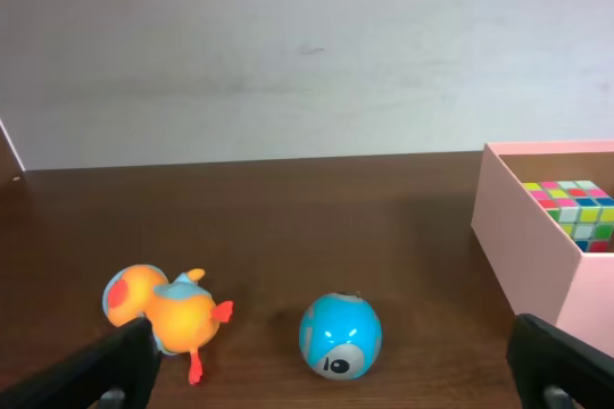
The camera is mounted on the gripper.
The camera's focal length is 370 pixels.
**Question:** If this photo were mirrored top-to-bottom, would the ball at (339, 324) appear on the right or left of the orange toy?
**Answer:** right

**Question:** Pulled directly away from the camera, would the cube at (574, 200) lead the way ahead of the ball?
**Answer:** yes

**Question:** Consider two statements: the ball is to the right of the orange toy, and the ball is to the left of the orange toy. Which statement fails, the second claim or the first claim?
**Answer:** the second claim

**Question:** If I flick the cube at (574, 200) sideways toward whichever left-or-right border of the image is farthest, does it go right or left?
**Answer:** left

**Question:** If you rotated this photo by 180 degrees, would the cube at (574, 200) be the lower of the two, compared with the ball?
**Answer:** yes

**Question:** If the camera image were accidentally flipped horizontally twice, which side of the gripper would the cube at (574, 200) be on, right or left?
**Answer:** right

